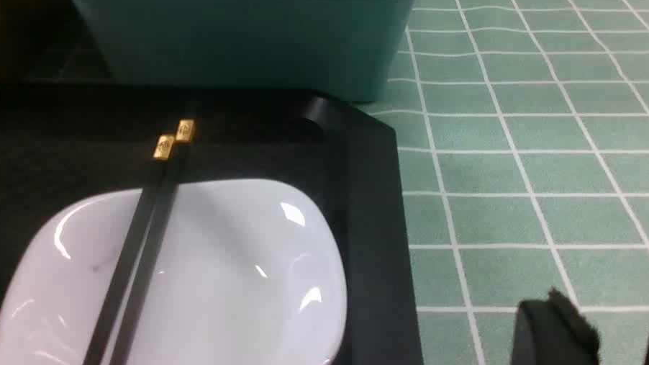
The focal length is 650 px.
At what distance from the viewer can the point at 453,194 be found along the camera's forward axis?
356 mm

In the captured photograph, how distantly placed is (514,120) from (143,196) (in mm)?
237

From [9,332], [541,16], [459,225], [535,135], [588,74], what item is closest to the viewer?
[9,332]

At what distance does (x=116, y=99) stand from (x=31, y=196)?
0.283 feet

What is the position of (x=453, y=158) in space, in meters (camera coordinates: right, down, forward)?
(0.076, -0.014, 0.381)

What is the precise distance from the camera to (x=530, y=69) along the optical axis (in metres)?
0.465

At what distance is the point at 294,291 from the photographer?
26.9cm

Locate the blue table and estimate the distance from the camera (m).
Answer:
(574, 156), 0.383 m

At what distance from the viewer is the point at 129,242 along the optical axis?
285 millimetres

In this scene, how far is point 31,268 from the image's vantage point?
271mm

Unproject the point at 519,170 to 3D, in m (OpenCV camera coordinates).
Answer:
(0.113, -0.007, 0.372)

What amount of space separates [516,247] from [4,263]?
0.798 ft

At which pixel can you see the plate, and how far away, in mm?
[229,308], 283 mm

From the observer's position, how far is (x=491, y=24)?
52.0 cm

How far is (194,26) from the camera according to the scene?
1.236 feet

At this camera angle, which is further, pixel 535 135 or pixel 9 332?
pixel 535 135

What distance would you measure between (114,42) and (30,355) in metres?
0.206

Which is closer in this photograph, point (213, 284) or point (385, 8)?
point (213, 284)

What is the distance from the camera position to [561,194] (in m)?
0.356
